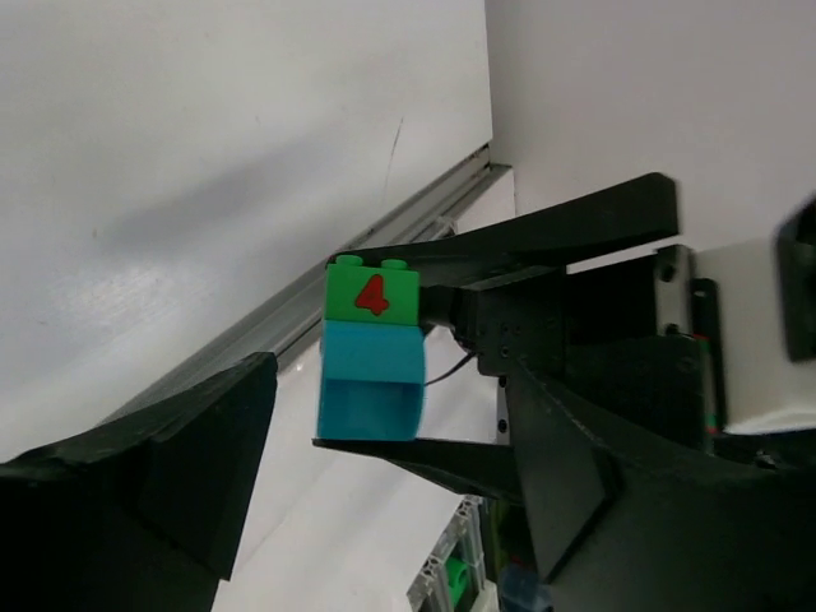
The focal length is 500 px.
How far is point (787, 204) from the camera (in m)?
0.60
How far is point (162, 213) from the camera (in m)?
0.33
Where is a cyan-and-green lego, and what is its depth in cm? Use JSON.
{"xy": [371, 370], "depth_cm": 15.7}
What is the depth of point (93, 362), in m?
0.31
